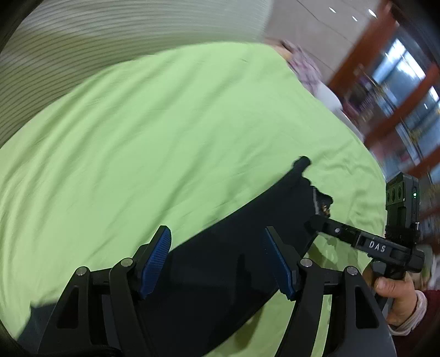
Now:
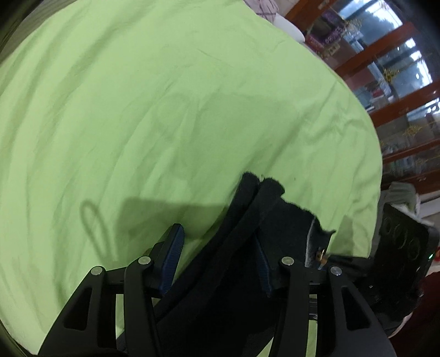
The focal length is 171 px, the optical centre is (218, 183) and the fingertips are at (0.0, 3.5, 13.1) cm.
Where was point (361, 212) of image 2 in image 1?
[363, 224]
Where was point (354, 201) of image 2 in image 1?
[356, 213]
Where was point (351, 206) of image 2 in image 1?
[354, 214]
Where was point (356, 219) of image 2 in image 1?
[359, 226]
